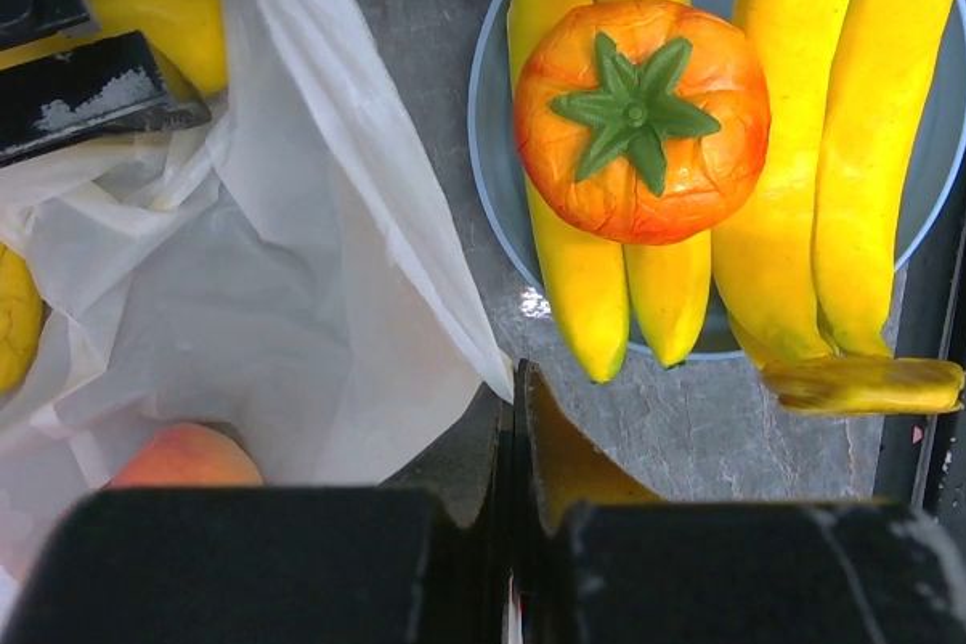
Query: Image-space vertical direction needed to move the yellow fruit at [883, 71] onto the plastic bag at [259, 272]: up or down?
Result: down
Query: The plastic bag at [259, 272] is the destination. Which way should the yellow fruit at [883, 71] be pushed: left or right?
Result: left
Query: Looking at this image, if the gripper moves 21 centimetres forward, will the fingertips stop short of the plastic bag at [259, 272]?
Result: no
